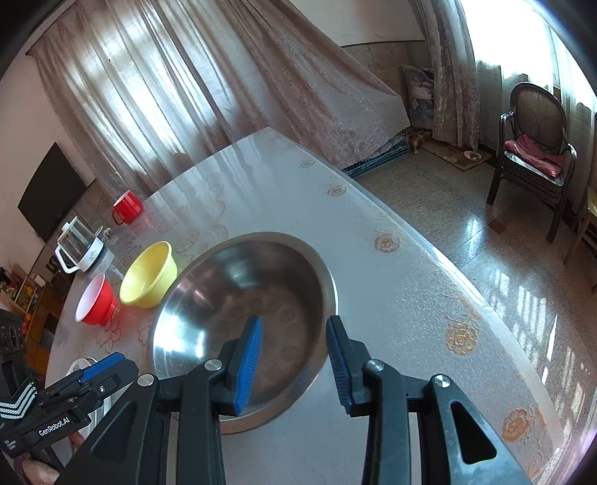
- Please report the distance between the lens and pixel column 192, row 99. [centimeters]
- 125.0 cm.
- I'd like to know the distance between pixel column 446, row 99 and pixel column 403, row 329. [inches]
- 84.4 in.
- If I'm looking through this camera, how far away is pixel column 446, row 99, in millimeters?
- 1246 mm.
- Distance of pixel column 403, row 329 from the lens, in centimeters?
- 16.3 cm.
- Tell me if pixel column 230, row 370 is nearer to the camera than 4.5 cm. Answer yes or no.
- No.
